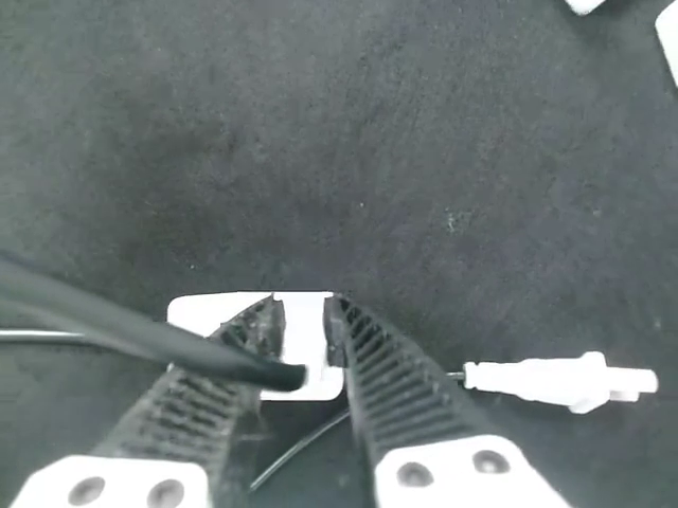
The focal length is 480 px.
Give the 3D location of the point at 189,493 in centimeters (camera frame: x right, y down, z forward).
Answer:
(-2.1, 3.6, 7.0)

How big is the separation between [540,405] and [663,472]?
0.153ft

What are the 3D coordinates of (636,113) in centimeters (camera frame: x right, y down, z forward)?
(10.4, -4.6, 16.6)

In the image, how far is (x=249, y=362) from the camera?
0.092m

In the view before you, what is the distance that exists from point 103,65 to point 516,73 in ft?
0.453

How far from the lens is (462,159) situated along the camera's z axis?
0.530ft

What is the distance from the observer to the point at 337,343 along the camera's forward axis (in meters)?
0.115

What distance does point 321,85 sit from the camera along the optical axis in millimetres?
161

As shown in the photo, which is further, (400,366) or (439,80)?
(439,80)

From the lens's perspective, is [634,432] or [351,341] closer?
[351,341]

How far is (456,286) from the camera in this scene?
15.7 cm

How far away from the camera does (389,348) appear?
0.104m

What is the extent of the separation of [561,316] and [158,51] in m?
0.159

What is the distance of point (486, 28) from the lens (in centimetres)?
16.6

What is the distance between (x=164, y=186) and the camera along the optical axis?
0.156 m

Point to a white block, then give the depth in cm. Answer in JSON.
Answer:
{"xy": [201, 312], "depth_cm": 14.6}

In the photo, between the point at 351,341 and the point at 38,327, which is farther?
the point at 38,327
